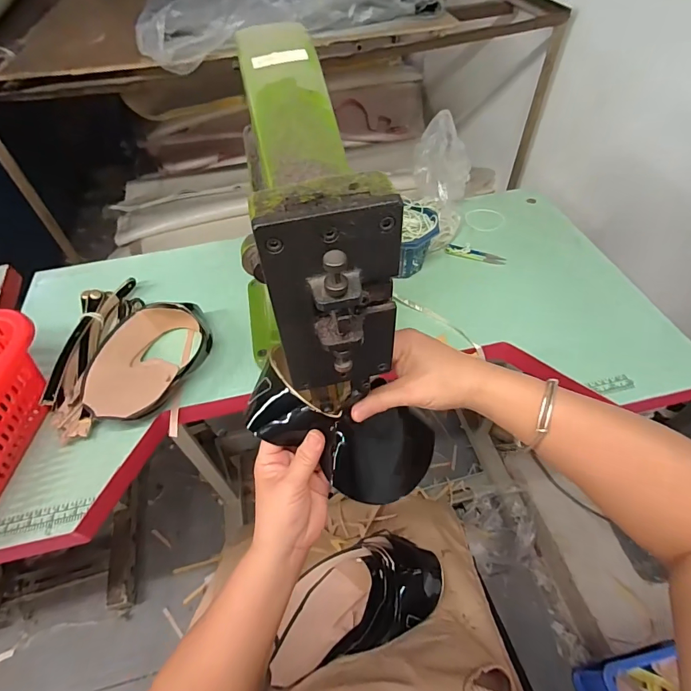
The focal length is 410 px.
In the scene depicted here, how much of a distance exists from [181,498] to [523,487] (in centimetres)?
94.3

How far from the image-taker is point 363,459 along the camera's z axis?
36.5cm

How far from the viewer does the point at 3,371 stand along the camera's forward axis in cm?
44.0

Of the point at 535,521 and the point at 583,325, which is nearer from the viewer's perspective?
the point at 583,325

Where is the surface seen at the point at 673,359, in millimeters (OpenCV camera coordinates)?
(438, 19, 548)

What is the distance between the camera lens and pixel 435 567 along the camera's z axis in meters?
0.55

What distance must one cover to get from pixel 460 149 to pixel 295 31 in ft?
1.69

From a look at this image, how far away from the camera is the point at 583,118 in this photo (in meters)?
1.08

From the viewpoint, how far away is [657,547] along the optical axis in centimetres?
28.0

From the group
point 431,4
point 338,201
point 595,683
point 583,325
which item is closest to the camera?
point 338,201

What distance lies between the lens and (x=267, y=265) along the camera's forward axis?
21.3cm

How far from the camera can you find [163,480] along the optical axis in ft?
3.91

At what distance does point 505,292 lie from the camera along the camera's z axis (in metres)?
0.69

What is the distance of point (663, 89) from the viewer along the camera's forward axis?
882mm

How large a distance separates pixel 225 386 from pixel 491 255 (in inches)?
19.61

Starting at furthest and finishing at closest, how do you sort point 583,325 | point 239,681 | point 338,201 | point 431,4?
point 431,4
point 583,325
point 239,681
point 338,201

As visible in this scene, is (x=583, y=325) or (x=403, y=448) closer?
(x=403, y=448)

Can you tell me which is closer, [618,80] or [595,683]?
[595,683]

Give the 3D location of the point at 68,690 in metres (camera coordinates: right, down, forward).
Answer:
(-0.631, 0.788, 0.912)

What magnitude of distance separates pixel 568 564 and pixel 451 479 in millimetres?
345

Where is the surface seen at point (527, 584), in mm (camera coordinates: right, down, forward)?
(453, 596, 1008)

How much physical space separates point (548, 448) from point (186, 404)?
44.7 centimetres

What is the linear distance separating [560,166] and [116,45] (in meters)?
1.26
